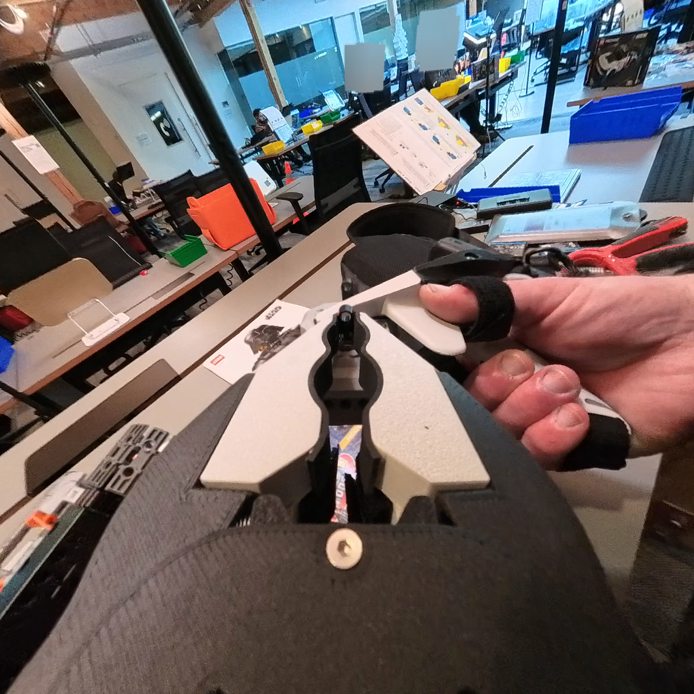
(1) Estimate how far from the lens the small black plastic pin seen at (345, 315) is. (in inches)
Solution: 5.4 in.
(2) How far apart are the point at (310, 353) and the small black plastic pin seen at (345, 315) in real space, point to point? (in inches)
Solution: 1.6 in.
(3) How far into the scene is the pale grey bench seen at (249, 288), counting from the camera? (in inches)
Solution: 27.4 in.
(4) How far away from the viewer does the point at (494, 168) sit? (in inches)
Solution: 51.1 in.
